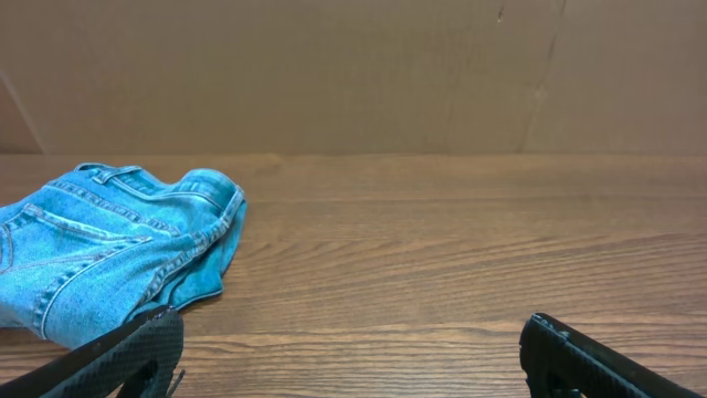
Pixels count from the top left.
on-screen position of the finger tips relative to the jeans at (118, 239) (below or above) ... Below
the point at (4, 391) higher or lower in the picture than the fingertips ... Lower
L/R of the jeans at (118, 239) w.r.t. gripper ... Left
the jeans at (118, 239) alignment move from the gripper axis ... 20.3 cm to the left, 9.3 cm down
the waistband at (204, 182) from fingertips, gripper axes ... 15.3 cm to the left, 7.3 cm down, 26.5 cm forward
